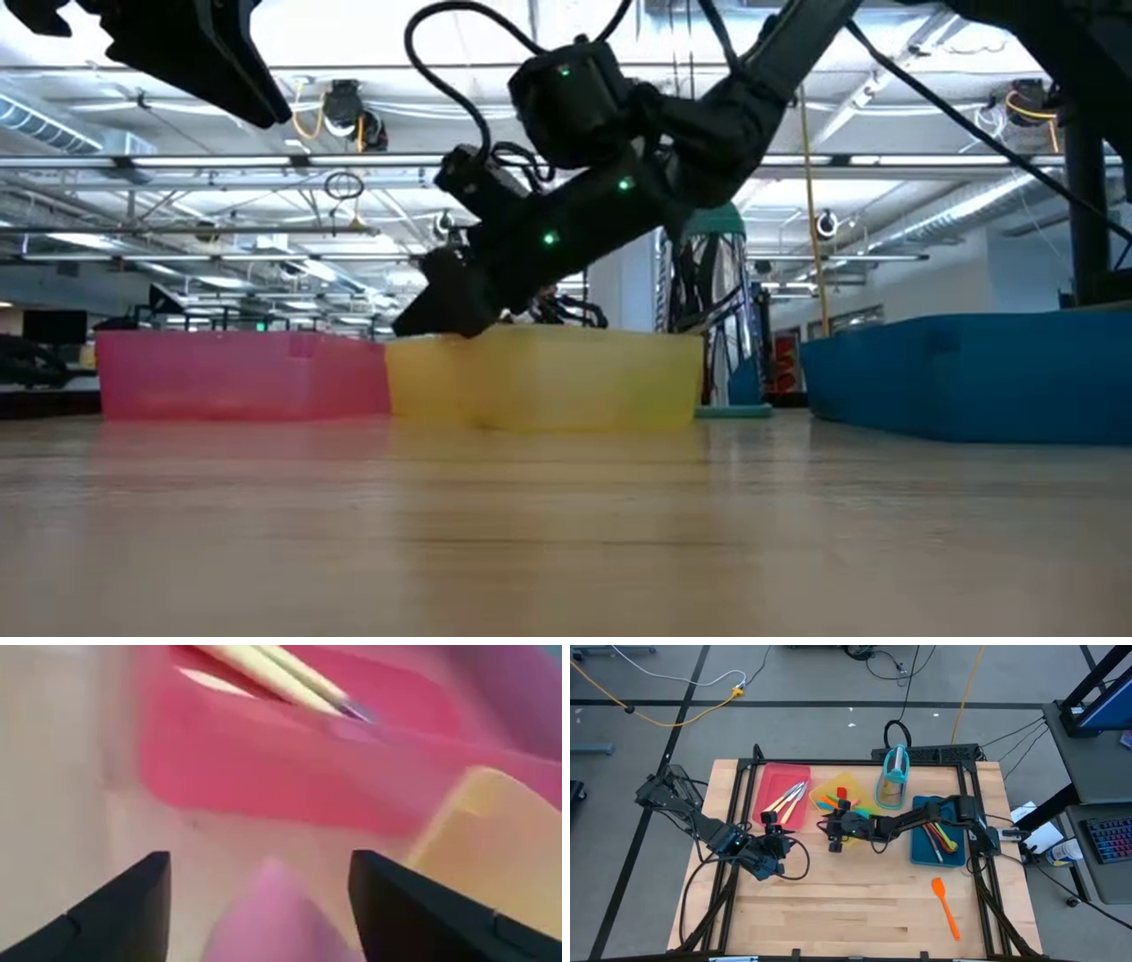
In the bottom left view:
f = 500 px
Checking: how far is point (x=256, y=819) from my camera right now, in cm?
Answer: approx. 21.9 centimetres
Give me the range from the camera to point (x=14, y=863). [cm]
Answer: approx. 15.5 centimetres
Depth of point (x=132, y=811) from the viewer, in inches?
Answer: approx. 7.5 inches
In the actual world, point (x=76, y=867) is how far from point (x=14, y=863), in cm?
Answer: approx. 2.0 centimetres
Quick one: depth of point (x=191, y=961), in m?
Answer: approx. 0.164 metres
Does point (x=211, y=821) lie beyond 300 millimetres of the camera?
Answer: no
